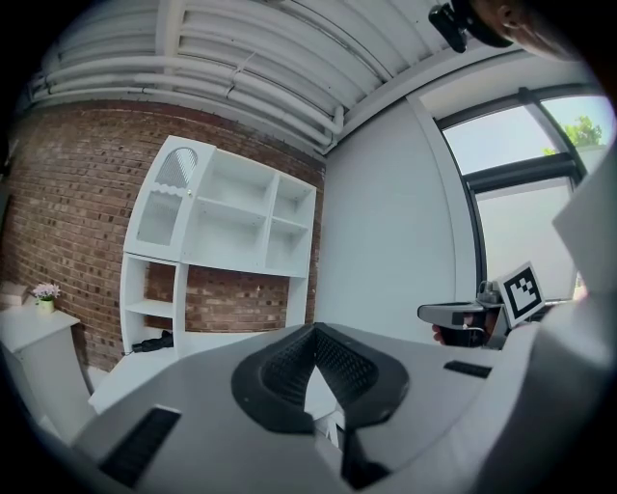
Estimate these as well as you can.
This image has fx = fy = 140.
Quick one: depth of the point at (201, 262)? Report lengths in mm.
603
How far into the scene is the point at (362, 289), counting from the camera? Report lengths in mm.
916
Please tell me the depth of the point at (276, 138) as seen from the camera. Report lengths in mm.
1234
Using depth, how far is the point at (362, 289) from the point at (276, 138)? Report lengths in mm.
1579
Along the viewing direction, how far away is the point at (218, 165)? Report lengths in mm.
758
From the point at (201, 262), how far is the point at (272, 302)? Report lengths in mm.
634
